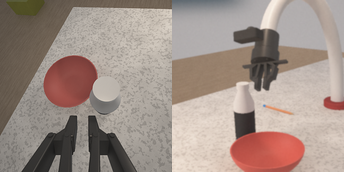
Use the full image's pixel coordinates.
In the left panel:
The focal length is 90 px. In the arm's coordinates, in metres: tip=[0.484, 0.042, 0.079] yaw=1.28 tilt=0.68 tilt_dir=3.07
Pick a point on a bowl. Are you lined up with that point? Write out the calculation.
Bowl: at (70, 81)
Spot straight below the gripper: (93, 119)
Gap right in the picture ≈ -0.074 m
Gap up in the picture ≈ 0.119 m
Picture right, in the arm's axes = (cos(yaw), sin(yaw)) = (cos(1.28), sin(1.28)) = (0.287, 0.958)
Picture up, in the arm's axes = (-sin(yaw), cos(yaw)) = (-0.958, 0.287)
Move = gap right × picture right + gap up × picture up = -0.074 × (0.287, 0.958) + 0.119 × (-0.958, 0.287) = (-0.135, -0.037) m
New position = tip + move = (0.484, 0.042) + (-0.135, -0.037) = (0.349, 0.005) m
Length of the move = √((-0.135)² + (-0.037)²) = 0.140 m
Lined up (within 0.02 m)? 0.140 ≥ 0.02, so no
